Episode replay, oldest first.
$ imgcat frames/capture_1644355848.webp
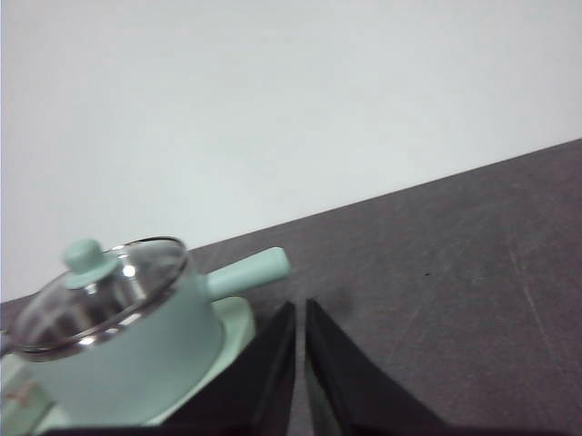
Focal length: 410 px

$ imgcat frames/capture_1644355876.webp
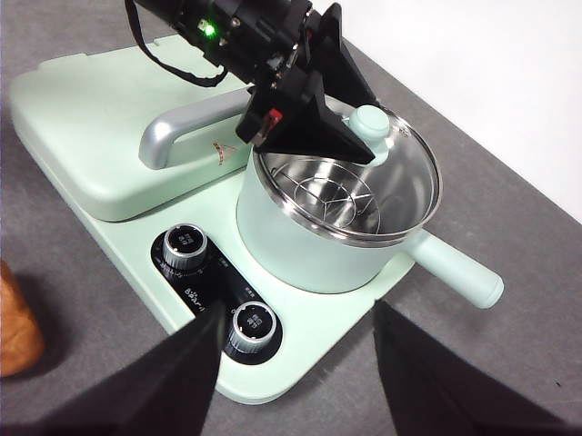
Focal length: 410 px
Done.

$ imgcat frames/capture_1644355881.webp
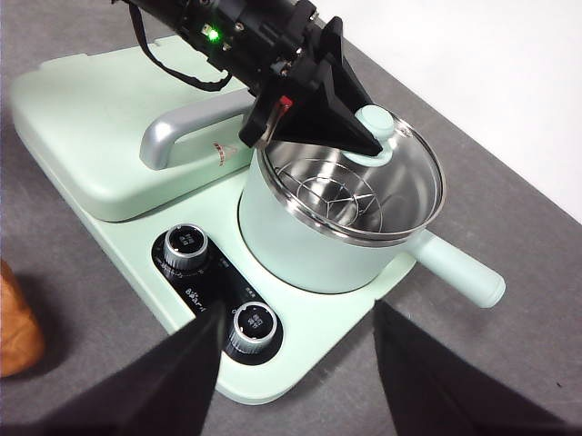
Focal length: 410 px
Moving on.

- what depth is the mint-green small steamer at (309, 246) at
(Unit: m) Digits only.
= 0.303
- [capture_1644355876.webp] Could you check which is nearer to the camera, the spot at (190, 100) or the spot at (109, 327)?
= spot at (109, 327)
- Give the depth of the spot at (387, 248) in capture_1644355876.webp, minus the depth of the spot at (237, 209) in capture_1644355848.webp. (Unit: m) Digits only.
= -0.478
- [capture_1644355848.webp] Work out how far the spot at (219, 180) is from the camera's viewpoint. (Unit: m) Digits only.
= 0.766
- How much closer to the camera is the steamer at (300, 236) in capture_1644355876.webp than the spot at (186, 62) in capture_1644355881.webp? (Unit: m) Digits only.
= 0.139
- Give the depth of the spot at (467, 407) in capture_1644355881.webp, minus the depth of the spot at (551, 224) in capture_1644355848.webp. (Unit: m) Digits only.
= -0.423
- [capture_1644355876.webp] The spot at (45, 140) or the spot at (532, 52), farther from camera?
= spot at (532, 52)
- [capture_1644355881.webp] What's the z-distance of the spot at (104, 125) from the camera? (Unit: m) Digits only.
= 0.348
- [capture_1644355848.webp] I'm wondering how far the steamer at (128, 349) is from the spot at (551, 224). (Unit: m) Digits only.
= 0.476
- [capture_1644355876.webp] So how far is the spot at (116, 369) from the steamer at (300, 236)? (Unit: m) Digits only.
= 0.180
